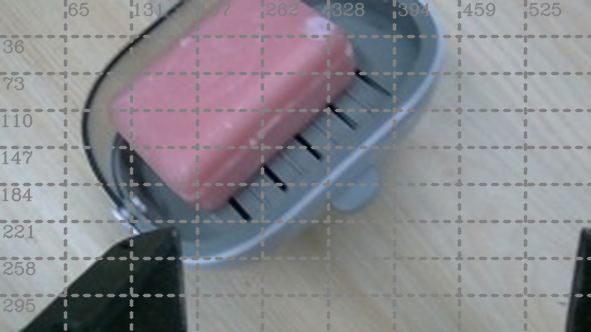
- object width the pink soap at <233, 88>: 5.0 centimetres
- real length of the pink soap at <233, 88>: 7.5 centimetres
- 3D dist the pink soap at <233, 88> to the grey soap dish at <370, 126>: 4.7 centimetres
